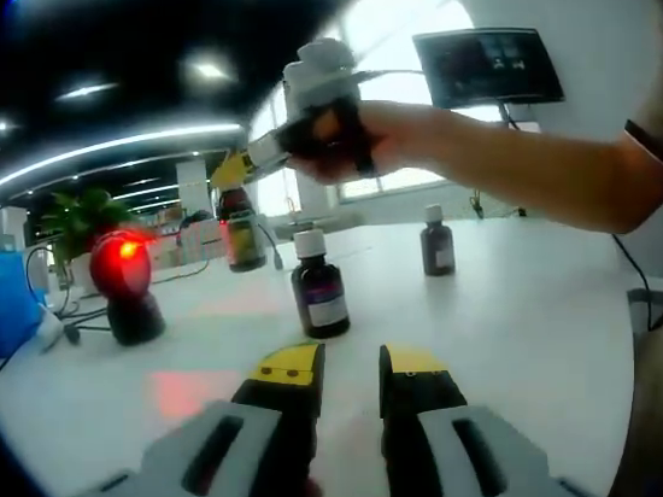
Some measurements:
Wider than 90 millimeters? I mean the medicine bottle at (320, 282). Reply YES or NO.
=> NO.
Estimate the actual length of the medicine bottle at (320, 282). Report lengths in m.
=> 0.099 meters.
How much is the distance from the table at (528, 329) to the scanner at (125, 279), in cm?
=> 41.5 centimeters.
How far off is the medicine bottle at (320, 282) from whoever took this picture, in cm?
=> 22.1 centimeters.
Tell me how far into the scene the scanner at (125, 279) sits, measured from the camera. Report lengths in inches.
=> 8.7 inches.
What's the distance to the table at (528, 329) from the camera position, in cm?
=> 15.9 centimeters.
